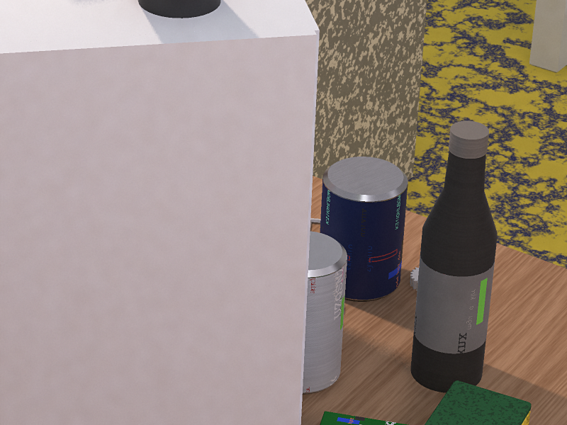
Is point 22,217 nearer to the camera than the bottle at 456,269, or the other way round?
Point 22,217.

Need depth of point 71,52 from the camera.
About 1.15 metres.

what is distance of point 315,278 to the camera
About 1.46 metres.

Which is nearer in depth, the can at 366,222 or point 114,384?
Point 114,384.

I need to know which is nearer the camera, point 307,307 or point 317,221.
Point 307,307.

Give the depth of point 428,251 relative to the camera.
About 1.48 metres.

